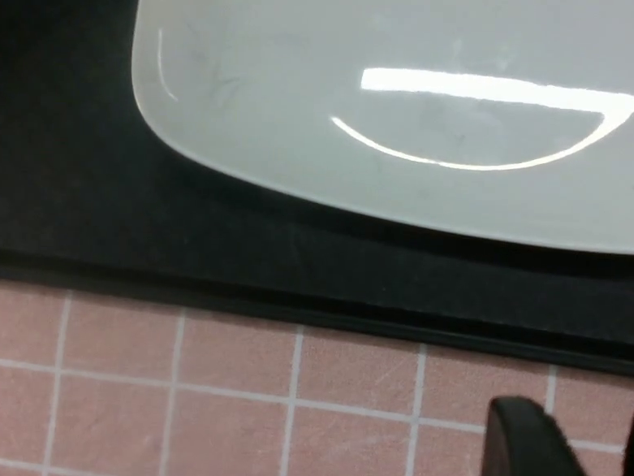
**What's the camera depth reading for point (223, 113)?
(A) 0.292 m
(B) 0.512 m**
A

**What's the depth to point (270, 352)?
(A) 0.843 m
(B) 0.173 m
(C) 0.293 m
(D) 0.497 m**
C

**What's the distance between point (223, 113) and point (270, 352)?
(A) 0.097 m
(B) 0.032 m
(C) 0.056 m
(D) 0.018 m**
A

**Distance of point (359, 43) from the lens?
(A) 0.294 m
(B) 0.145 m
(C) 0.071 m
(D) 0.596 m**
A

**Camera distance of point (631, 345)?
(A) 0.074 m
(B) 0.144 m
(C) 0.277 m**
C

**What's the range from the camera to point (515, 347)?
(A) 0.273 m
(B) 0.175 m
(C) 0.664 m
(D) 0.426 m**
A

**Report the depth value at point (114, 363).
(A) 0.300 m
(B) 0.144 m**
A

